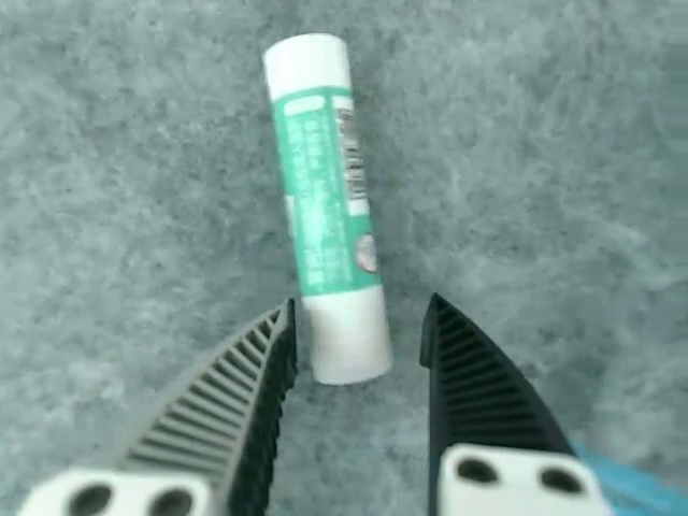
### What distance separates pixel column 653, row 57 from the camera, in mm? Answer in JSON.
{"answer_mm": 138}

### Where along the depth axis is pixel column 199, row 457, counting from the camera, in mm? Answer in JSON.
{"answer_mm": 81}

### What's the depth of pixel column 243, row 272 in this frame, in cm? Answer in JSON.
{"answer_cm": 12.4}

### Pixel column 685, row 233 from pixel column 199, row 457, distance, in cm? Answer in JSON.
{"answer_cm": 14.0}

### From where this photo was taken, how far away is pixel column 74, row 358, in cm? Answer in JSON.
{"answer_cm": 11.9}

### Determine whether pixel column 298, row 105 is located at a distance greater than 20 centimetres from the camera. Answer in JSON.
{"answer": false}

